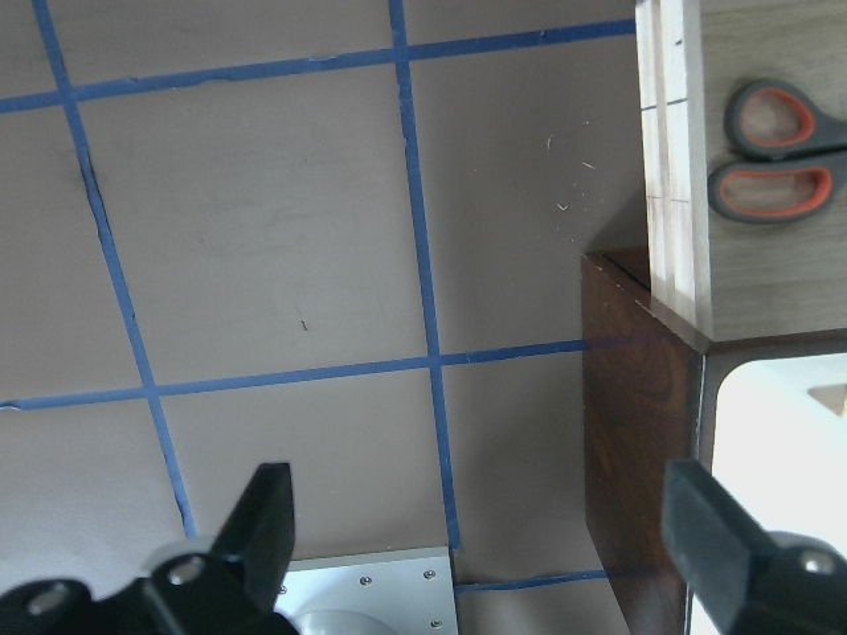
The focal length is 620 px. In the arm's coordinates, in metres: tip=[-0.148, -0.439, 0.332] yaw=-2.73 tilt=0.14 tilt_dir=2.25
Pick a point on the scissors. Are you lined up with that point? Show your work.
Scissors: pixel (773, 152)
Where the gripper would land: (442, 221)
Error right in the picture ≈ 0.176 m
Error up in the picture ≈ 0.058 m
Picture right, in the arm's axes = (cos(yaw), sin(yaw)) = (cos(-2.73), sin(-2.73)) = (-0.916, -0.400)
Picture up, in the arm's axes = (-sin(yaw), cos(yaw)) = (0.400, -0.916)
Move = error right × picture right + error up × picture up = 0.176 × (-0.916, -0.400) + 0.058 × (0.400, -0.916) = (-0.138, -0.124) m
Goal = tip + move = (-0.148, -0.439) + (-0.138, -0.124) = (-0.286, -0.563) m
Distance to move = √((-0.138)² + (-0.124)²) = 0.186 m
Lined up (within 0.02 m)? 0.186 ≥ 0.02, so no
